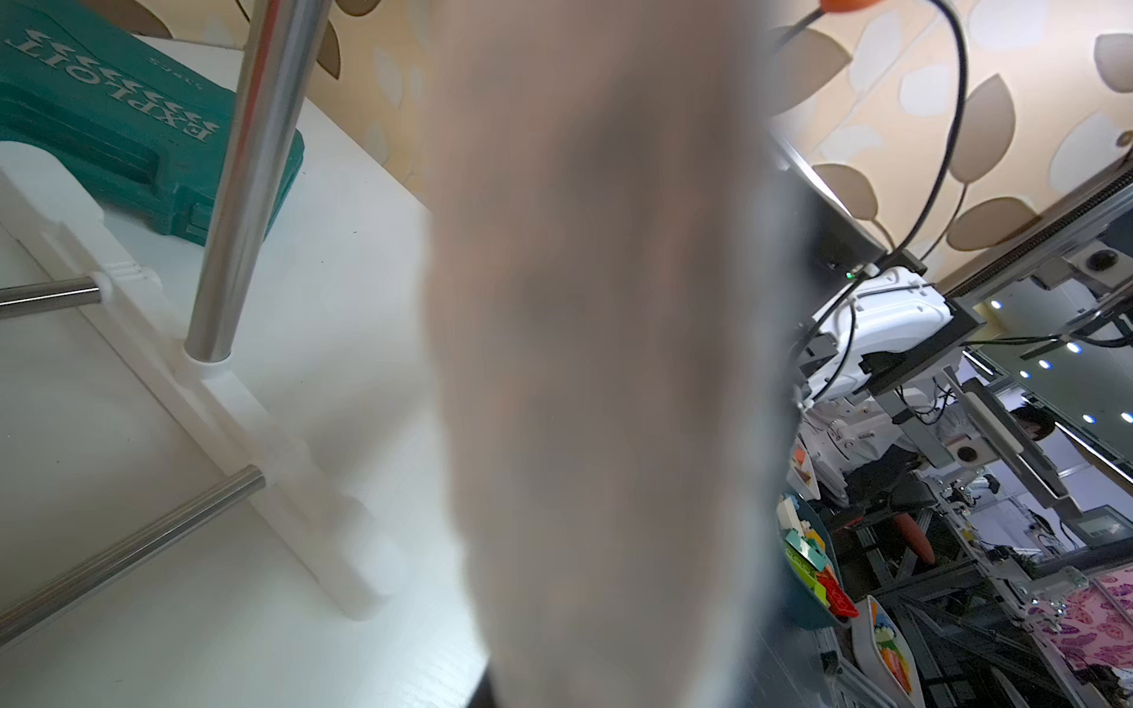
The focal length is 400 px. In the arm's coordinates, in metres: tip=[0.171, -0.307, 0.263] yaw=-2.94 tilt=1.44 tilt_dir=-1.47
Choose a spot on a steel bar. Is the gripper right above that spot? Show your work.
Steel bar: at (155, 537)
Where the gripper would land: below the picture
Error right in the picture ≈ -0.115 m
Error up in the picture ≈ 0.076 m
Picture right, in the arm's axes = (cos(yaw), sin(yaw)) = (cos(-2.94), sin(-2.94)) = (-0.980, -0.200)
Picture up, in the arm's axes = (-sin(yaw), cos(yaw)) = (0.200, -0.980)
Move = error right * picture right + error up * picture up = -0.115 * (-0.980, -0.200) + 0.076 * (0.200, -0.980) = (0.128, -0.051) m
New position = tip + move = (0.171, -0.307) + (0.128, -0.051) = (0.299, -0.358) m
Distance to move = sqrt(0.128^2 + (-0.051)^2) = 0.138 m
Lined up (within 0.02 m)? 0.138 >= 0.02, so no
